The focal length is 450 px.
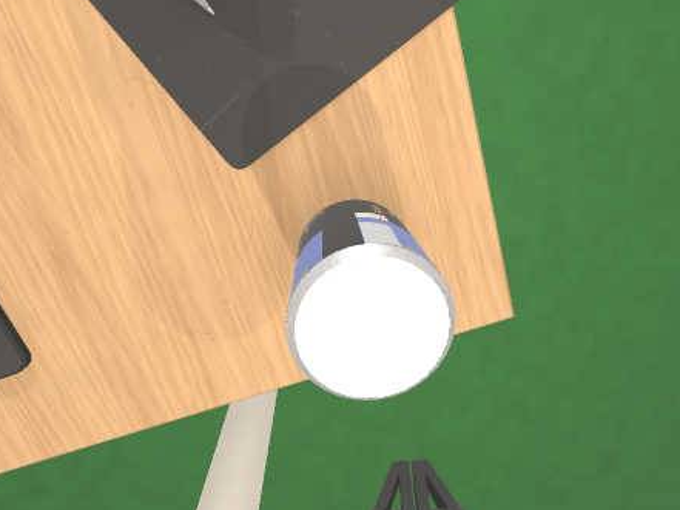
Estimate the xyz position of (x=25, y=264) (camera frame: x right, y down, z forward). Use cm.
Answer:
(-18.9, 0.5, 29.2)

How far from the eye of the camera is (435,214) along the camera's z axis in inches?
11.45

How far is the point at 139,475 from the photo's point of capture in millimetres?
1126

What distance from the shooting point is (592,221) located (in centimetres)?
97.7

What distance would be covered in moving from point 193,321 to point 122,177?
0.099m

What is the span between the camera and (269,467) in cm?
113.6

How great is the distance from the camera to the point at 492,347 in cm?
106.3

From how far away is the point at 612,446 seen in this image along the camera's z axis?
1.166 m

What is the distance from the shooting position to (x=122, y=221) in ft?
0.937

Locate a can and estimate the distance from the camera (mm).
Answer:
[366, 304], 188 mm

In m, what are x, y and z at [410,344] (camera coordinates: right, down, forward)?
(0.032, 0.038, 0.195)

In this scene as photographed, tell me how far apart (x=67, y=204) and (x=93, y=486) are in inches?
43.38

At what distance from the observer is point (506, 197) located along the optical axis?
3.132 ft
